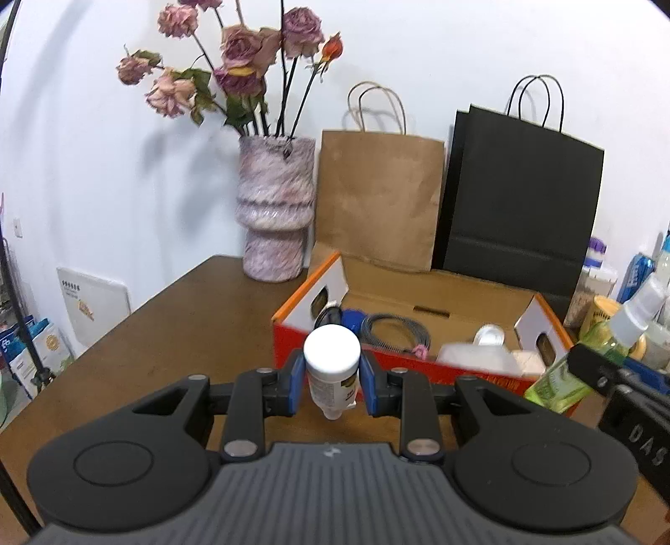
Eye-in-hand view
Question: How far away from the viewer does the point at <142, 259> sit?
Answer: Somewhere near 72 centimeters.

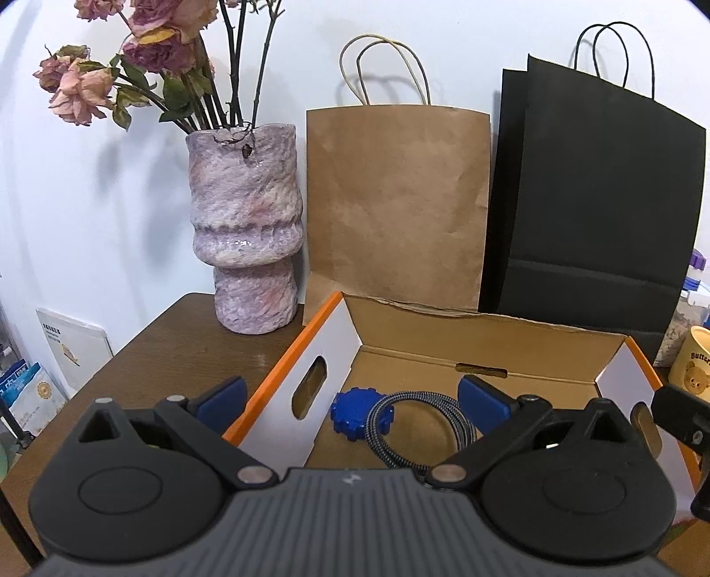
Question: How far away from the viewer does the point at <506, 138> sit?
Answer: Somewhere near 29 centimeters.

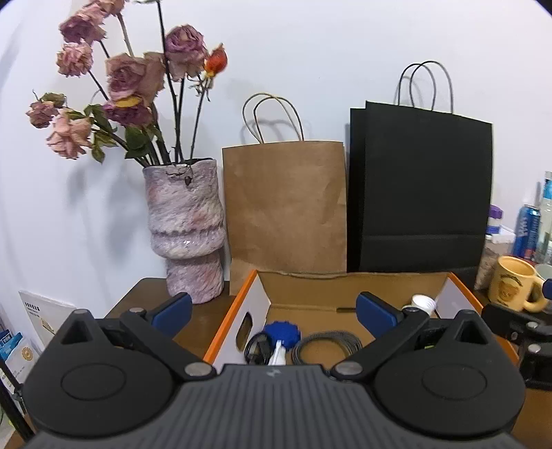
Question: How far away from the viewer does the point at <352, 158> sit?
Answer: Somewhere near 41 centimeters.

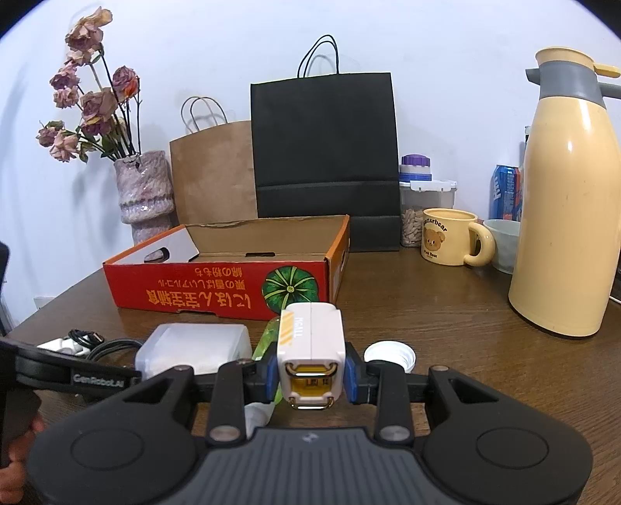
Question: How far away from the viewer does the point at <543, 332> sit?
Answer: Somewhere near 24 centimeters.

